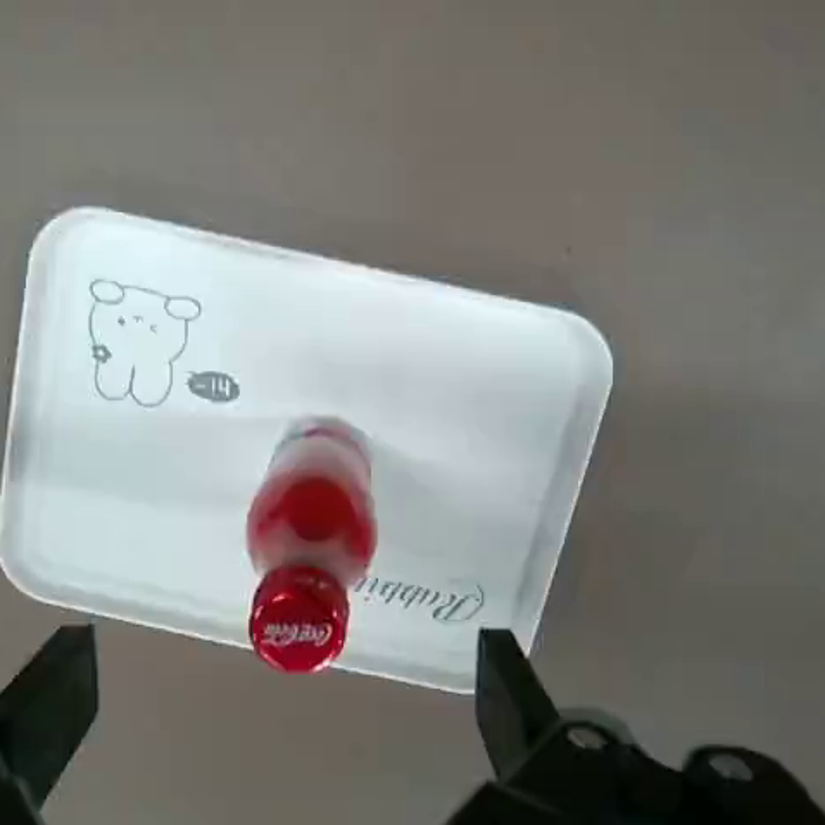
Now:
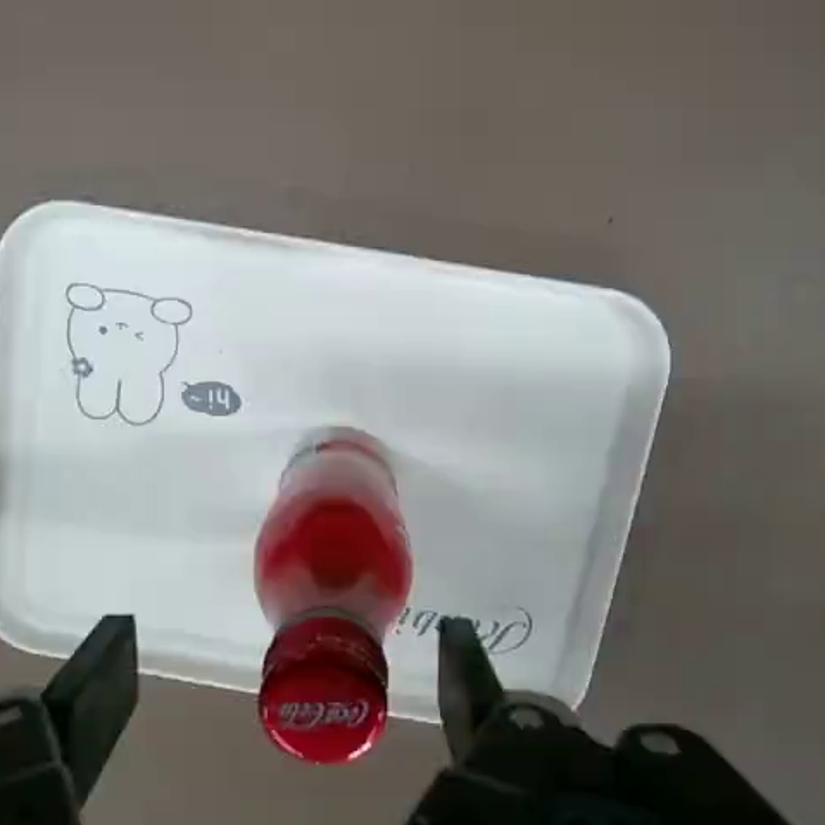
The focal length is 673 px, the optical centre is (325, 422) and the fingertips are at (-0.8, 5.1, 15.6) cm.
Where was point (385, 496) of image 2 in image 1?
[360, 478]
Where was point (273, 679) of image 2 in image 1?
[260, 611]
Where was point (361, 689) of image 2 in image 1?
[326, 618]
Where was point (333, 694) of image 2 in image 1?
[306, 621]
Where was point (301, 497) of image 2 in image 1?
[287, 475]
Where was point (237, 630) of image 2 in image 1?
[224, 591]
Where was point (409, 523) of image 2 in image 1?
[379, 504]
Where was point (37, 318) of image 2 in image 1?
[63, 308]
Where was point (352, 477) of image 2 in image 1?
[333, 460]
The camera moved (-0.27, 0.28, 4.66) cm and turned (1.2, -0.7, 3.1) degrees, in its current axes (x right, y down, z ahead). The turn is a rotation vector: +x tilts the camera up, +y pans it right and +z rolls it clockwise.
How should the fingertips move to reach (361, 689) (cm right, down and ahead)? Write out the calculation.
Match in image 1: (326, 618)
Lens distortion: small
With the camera's turn undone = (326, 618) rotated by (-1.2, 0.7, -3.1) degrees = (345, 633)
Disparity in y = 633 - 689 = -56 px
Pixels from centre = 633 - 422 = 211 px
Depth = (focal length · move down - pixels from centre · move ahead) / disparity = (673 · 0.28 - 211 · 4.66) / (-56) = (188.44 - 983.26) / (-56) = -794.82 / (-56) = 14.2 cm
Right of the camera = (x - centre x) · depth / focal length = (361 - 325) · 14.2 / 673 = 0.8 cm
Down from the camera = (y - centre y) · depth / focal length = (689 - 422) · 14.2 / 673 = 5.6 cm
Offset = (right, down, depth) - fingertips = (0.8, 5.6, 14.2) - (-0.8, 5.1, 15.6) = (1.6, 0.5, -1.4) cm
Is that point where the fingertips would close? yes
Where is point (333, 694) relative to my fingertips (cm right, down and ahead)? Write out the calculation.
Match in image 1: (306, 621)
Lens distortion: small
With the camera's turn undone = (306, 621) rotated by (-1.2, 0.7, -3.1) degrees = (325, 637)
Disparity in y = 637 - 694 = -57 px
Pixels from centre = 637 - 422 = 215 px
Depth = (focal length · move down - pixels from centre · move ahead) / disparity = (673 · 0.28 - 215 · 4.66) / (-57) = (188.44 - 1001.9) / (-57) = -813.46 / (-57) = 14.3 cm
Right of the camera = (x - centre x) · depth / focal length = (333 - 325) · 14.3 / 673 = 0.2 cm
Down from the camera = (y - centre y) · depth / focal length = (694 - 422) · 14.3 / 673 = 5.8 cm
Offset = (right, down, depth) - fingertips = (0.2, 5.8, 14.3) - (-0.8, 5.1, 15.6) = (1.0, 0.7, -1.3) cm
Is that point where the fingertips would close? yes
